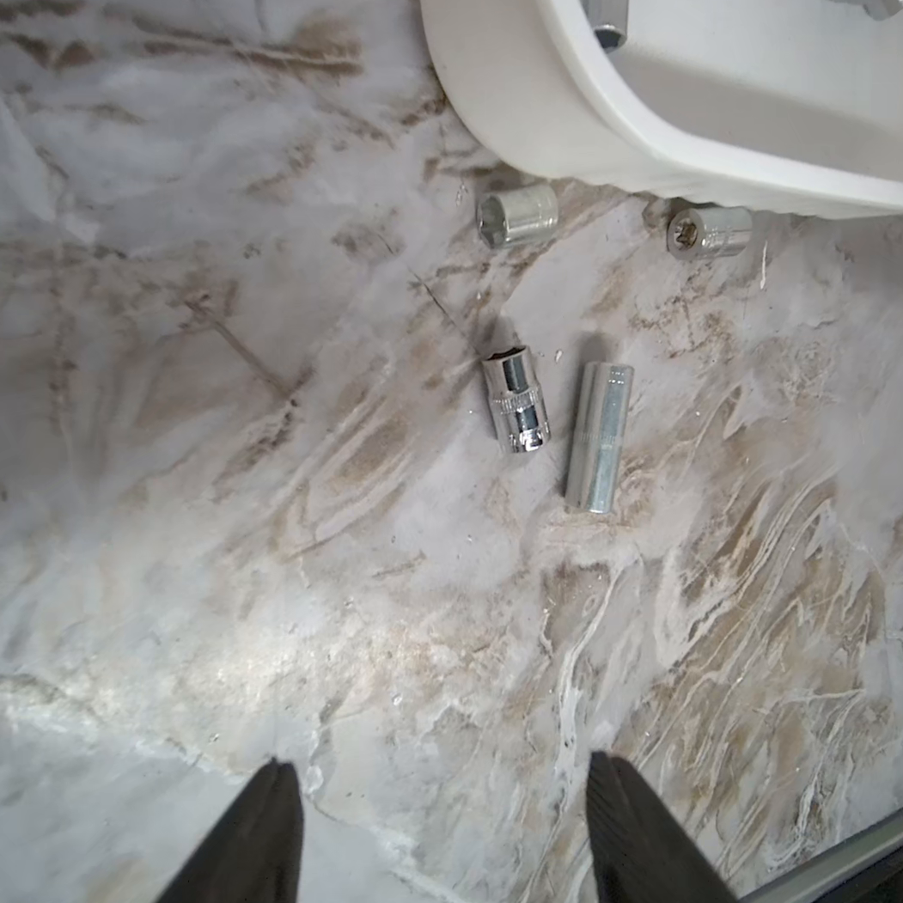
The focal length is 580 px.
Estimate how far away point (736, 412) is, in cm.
24.4
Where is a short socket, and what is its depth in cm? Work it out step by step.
Location: (511, 378)
Edge pixels: (502, 353), (529, 451)
Apparent span = √((529 − 502)² + (451 − 353)²) = 102 px
Real span ≈ 3.0 cm
Depth = focal length × real span ÷ apparent span = 580 × 3.0 ÷ 102 = 17.1 cm
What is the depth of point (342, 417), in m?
0.165
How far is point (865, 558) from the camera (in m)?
0.313
